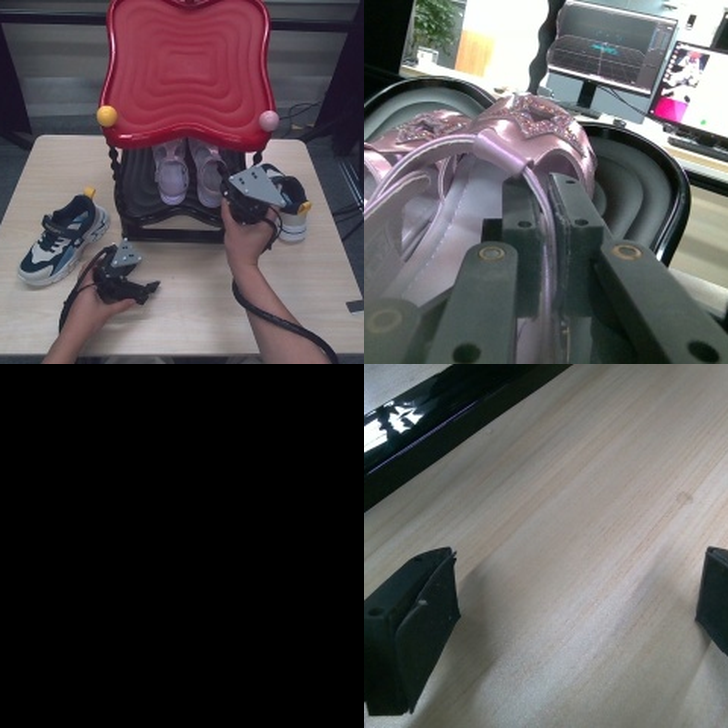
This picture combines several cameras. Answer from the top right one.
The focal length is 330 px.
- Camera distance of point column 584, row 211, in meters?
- Approx. 0.09 m.
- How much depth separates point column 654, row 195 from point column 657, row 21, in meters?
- Approx. 1.27 m.
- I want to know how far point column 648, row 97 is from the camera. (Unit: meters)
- Approx. 1.62 m.
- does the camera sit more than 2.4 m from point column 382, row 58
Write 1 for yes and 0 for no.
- 0
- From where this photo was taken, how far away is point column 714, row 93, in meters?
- Approx. 1.52 m.
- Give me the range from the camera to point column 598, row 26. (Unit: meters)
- Approx. 1.60 m.
